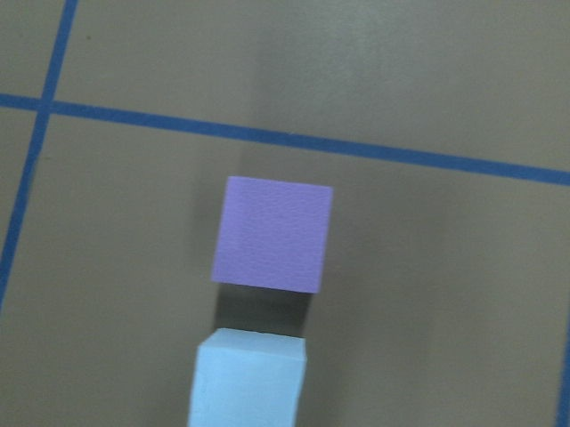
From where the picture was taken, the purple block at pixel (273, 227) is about 23.4 cm away.
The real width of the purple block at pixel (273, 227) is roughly 6.1 cm.
